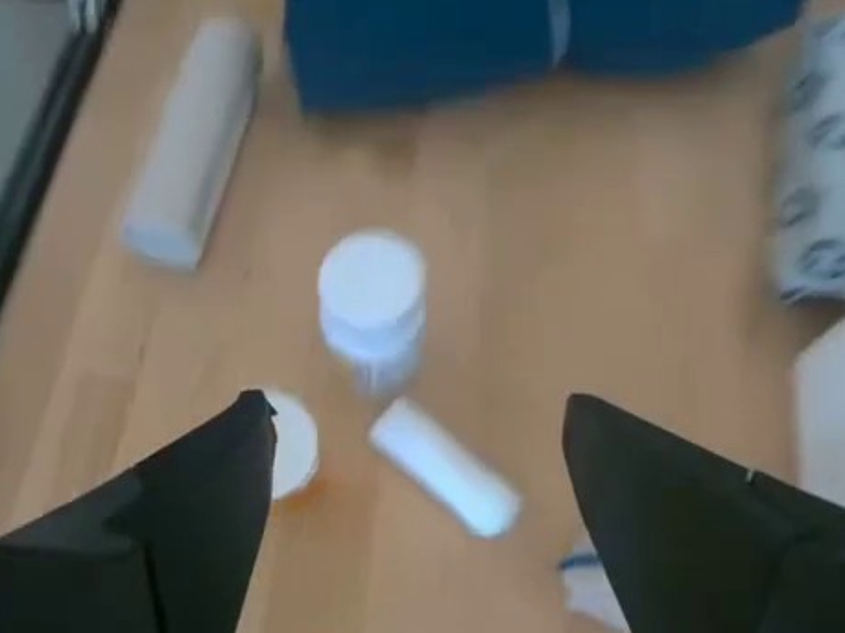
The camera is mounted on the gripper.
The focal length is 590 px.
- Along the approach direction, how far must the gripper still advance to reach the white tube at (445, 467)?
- Roughly 152mm
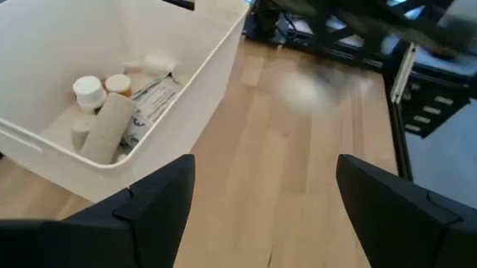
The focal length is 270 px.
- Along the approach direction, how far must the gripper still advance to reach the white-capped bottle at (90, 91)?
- Roughly 341mm
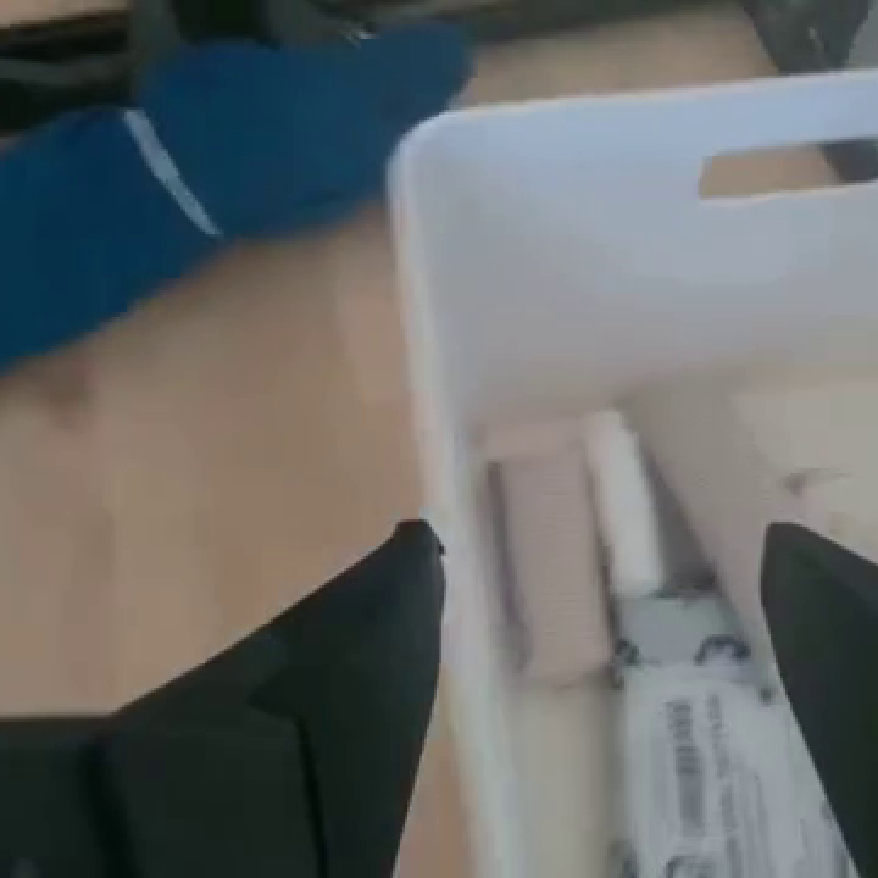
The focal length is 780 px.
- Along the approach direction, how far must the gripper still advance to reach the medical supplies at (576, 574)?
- Roughly 227mm
